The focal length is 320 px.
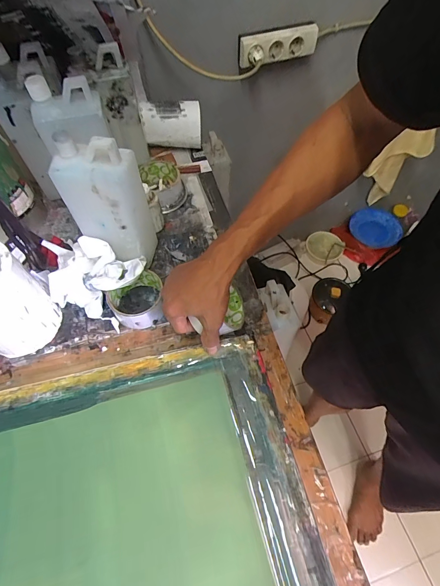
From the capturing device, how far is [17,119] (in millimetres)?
485

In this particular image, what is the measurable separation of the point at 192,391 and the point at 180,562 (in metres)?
0.18

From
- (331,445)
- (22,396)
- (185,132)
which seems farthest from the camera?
(331,445)

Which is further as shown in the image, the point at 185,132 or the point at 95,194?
the point at 185,132

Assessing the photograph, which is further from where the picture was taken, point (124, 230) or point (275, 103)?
point (275, 103)

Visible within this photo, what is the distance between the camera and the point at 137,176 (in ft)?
1.39

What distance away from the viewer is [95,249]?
486mm

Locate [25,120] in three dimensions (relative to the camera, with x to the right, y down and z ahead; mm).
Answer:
(-298, -265, 494)

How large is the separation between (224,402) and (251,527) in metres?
0.14

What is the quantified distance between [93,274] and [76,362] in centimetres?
13.2

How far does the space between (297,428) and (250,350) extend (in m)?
0.12

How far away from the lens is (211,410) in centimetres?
41.6

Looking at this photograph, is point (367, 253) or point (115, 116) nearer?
point (115, 116)

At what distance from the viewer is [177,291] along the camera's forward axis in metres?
0.40

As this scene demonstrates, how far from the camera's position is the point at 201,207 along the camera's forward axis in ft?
2.03

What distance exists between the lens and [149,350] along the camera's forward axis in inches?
18.91

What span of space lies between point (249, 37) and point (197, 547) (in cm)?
94.2

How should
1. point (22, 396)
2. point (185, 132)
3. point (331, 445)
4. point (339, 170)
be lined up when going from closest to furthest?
point (339, 170) → point (22, 396) → point (185, 132) → point (331, 445)

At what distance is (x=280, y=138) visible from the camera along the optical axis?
1070mm

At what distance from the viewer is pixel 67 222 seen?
59.9cm

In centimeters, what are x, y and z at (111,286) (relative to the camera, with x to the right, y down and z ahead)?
(-16.0, -0.9, 47.5)

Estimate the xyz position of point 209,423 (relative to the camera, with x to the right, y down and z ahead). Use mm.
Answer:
(-14, 165, 410)

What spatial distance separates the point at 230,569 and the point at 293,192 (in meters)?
0.42
